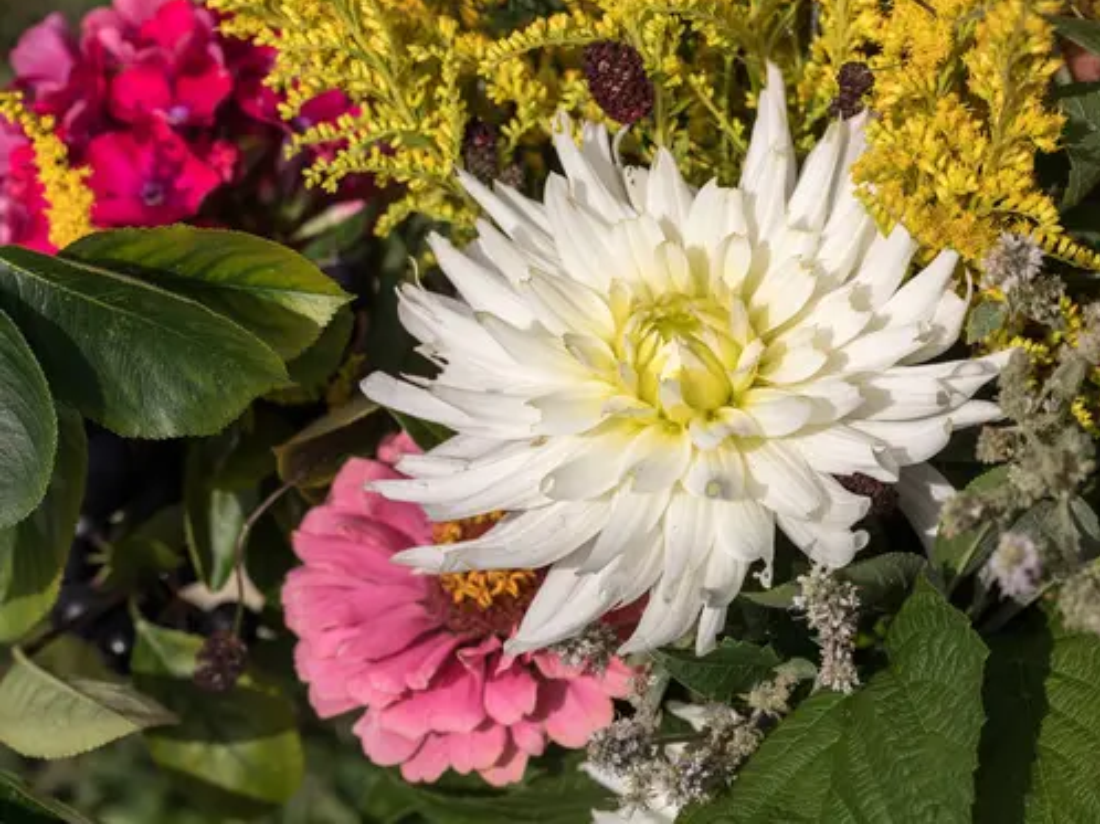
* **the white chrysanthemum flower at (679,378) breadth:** 11.5cm.
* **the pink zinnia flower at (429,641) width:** 7.2cm.
